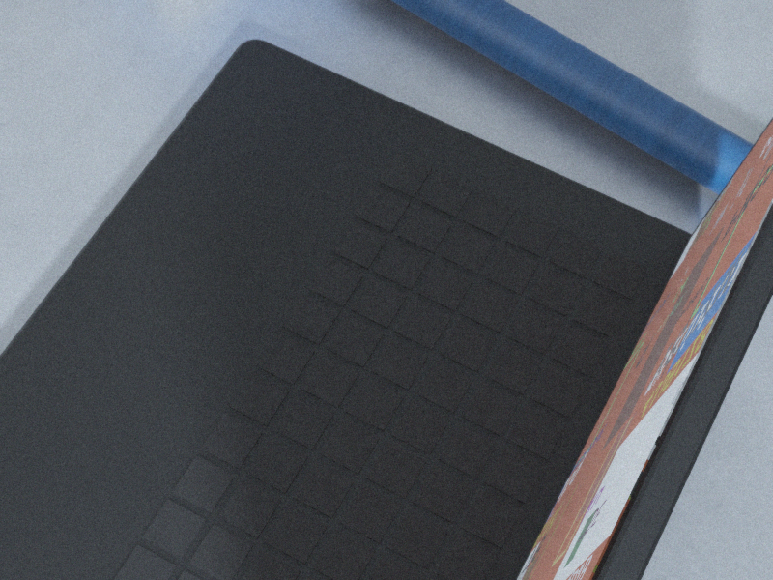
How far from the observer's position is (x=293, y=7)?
2.014 feet

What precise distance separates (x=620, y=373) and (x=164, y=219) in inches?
7.35

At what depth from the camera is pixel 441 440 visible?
1.640 ft

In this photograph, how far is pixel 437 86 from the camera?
0.595 metres

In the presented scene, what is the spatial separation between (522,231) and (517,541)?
0.419 feet

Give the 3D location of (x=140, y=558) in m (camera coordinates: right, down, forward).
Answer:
(-0.085, 0.092, 0.474)

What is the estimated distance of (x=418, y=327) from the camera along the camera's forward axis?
0.521 metres

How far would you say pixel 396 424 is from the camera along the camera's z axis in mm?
502

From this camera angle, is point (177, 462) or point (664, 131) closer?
point (177, 462)

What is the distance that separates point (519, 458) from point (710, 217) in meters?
0.110

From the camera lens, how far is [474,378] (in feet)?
1.682

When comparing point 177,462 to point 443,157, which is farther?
point 443,157

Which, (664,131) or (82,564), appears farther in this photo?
(664,131)

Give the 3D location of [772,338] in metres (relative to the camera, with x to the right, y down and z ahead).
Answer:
(0.151, 0.019, 0.538)

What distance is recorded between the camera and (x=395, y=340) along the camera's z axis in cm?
51.8

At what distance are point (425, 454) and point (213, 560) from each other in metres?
0.084

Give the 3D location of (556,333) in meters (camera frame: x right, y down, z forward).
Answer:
(0.064, 0.016, 0.522)

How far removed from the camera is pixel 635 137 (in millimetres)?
567

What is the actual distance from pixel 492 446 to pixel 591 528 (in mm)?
164

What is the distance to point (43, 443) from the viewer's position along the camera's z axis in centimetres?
49.5

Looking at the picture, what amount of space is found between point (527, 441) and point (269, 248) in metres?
0.126
